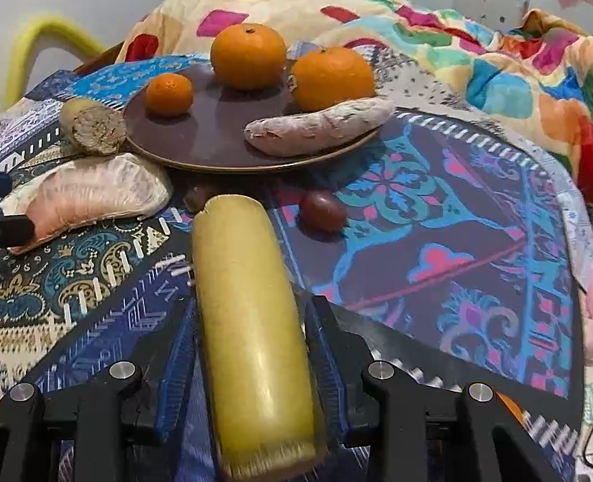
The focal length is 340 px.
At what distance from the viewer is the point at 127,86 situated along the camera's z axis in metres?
0.299

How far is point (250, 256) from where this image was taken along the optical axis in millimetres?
118

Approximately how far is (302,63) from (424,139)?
0.106m

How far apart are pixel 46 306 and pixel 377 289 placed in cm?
15.8

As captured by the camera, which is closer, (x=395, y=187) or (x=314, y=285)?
(x=314, y=285)

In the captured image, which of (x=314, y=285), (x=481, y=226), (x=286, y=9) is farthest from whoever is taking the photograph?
(x=286, y=9)

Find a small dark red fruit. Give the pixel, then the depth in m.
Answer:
(322, 211), 0.166 m

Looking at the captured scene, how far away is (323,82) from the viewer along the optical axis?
0.211 meters

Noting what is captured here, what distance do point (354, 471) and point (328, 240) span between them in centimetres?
10.8

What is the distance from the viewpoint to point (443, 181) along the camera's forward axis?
209 mm

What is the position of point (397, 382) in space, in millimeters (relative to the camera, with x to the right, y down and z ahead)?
(25, 34, 74)

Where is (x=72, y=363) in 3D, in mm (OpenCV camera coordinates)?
(-91, 53, 113)

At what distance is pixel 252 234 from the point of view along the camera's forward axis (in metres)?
0.125

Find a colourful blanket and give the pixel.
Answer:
(534, 78)

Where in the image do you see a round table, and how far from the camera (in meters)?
[450, 255], 0.169 meters

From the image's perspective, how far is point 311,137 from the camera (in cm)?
18.6

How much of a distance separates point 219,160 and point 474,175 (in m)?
0.173

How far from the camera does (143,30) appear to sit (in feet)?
1.975

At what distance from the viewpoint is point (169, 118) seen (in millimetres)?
233

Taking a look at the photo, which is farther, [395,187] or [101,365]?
[395,187]
